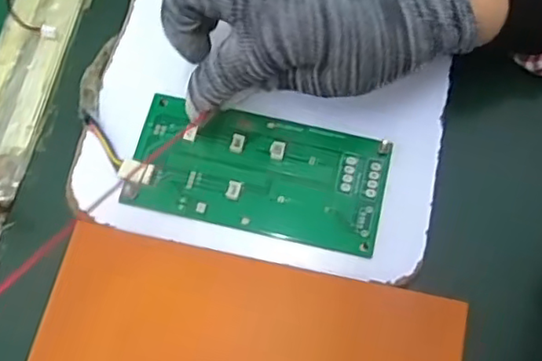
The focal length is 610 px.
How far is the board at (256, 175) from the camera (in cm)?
32.6
